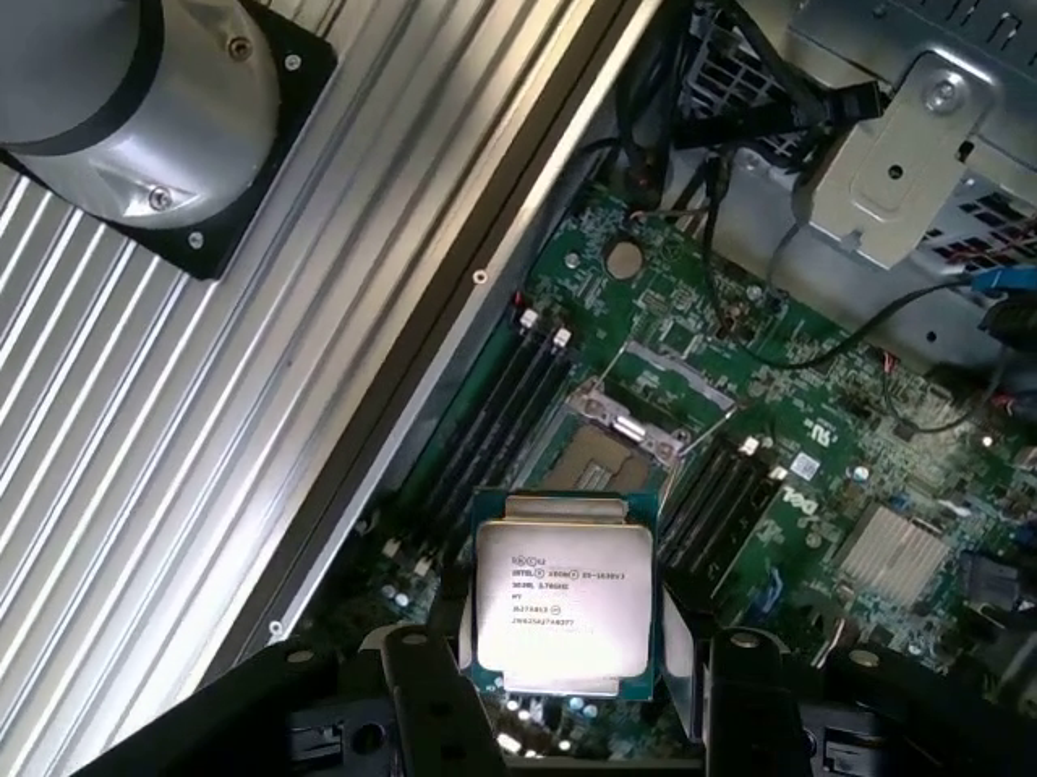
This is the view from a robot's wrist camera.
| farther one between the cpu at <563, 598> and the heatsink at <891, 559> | heatsink |
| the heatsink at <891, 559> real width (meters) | 0.05 |
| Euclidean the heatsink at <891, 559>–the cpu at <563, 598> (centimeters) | 28 |
